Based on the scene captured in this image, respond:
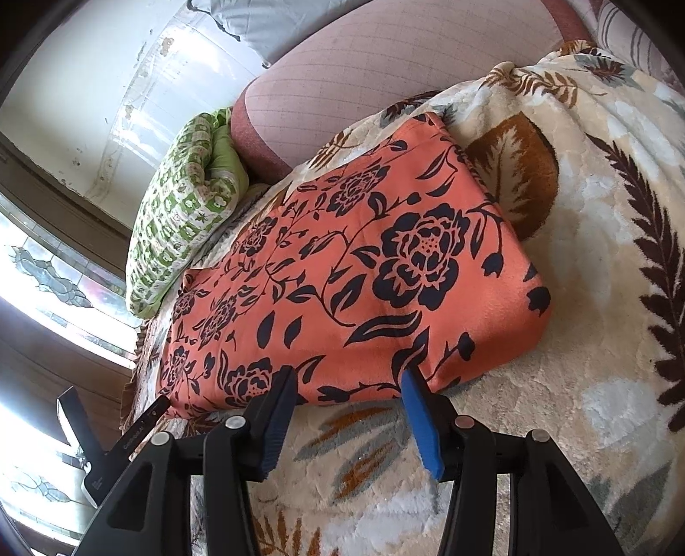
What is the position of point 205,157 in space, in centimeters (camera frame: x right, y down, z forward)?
(-29.7, -26.9, 48.3)

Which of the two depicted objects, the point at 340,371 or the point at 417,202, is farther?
the point at 417,202

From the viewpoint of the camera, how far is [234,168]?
0.48 m

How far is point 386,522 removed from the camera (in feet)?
0.33

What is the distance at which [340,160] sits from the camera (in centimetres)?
36.1

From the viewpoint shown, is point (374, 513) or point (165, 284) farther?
point (165, 284)

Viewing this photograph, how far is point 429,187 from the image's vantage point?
172 mm

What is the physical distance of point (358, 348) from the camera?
5.96 inches

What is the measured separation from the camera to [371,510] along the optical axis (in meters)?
0.11

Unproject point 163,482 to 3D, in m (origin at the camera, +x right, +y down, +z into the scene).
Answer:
(-0.048, 0.053, 0.042)

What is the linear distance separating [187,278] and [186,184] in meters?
0.18

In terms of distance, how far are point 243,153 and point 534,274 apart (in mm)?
571

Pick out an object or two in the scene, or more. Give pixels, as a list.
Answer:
- pink upholstered backrest [386, 69]

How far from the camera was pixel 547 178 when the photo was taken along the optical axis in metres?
0.15

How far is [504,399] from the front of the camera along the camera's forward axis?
0.11 m

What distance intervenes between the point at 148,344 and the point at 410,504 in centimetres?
74.9

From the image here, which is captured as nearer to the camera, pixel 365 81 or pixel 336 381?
pixel 336 381

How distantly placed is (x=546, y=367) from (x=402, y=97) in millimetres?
431
